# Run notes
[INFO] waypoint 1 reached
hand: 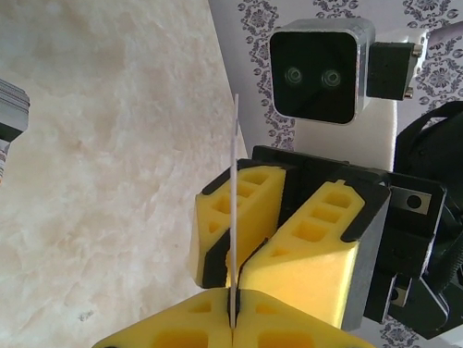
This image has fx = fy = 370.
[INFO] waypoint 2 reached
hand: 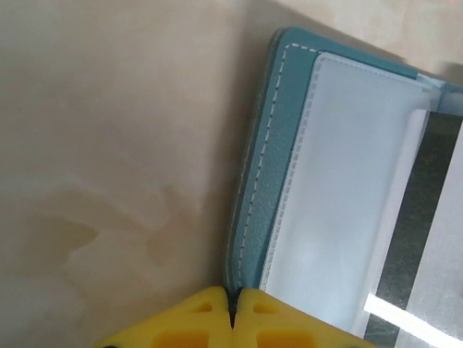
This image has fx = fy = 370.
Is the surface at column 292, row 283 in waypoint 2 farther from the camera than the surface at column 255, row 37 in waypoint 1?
no
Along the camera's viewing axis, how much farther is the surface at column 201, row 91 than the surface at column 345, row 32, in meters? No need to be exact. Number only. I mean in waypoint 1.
0.42
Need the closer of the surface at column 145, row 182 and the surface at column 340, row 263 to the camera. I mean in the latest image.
surface at column 145, row 182
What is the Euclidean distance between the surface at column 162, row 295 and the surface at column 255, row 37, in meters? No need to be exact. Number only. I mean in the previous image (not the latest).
0.48
